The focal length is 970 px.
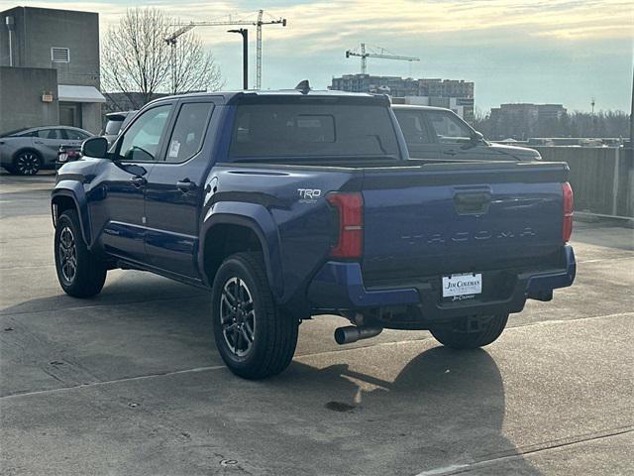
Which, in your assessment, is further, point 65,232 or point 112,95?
point 112,95

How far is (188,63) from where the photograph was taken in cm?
5962

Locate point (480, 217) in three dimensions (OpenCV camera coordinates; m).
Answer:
(1.00, -0.12, 5.93)

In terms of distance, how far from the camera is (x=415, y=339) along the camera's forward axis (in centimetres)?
771

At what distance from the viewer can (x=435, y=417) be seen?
5645mm

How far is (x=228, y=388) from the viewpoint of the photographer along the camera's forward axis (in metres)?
6.21

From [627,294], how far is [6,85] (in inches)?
1284

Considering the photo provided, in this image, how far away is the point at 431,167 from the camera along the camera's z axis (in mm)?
5770

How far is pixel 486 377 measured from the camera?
6586mm

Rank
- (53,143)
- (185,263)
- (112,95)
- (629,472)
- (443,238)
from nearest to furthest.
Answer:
1. (629,472)
2. (443,238)
3. (185,263)
4. (53,143)
5. (112,95)

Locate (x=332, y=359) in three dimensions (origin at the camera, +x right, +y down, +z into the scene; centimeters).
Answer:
(11, 88, 702)

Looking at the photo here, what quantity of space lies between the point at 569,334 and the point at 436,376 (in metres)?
1.78

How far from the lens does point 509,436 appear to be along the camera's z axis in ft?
17.4

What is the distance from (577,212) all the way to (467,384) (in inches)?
472

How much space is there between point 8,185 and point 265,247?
64.6 feet

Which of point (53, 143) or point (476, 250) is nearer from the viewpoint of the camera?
point (476, 250)

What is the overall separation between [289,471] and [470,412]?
58.1 inches

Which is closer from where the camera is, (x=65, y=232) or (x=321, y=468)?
(x=321, y=468)

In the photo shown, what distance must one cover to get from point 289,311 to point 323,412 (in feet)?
2.24

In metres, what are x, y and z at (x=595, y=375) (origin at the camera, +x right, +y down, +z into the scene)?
(1.91, 0.94, 6.62)

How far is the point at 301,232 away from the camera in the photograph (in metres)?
5.75

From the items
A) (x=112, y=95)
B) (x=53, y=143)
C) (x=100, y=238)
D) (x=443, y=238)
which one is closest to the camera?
(x=443, y=238)

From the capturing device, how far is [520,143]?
1032 inches
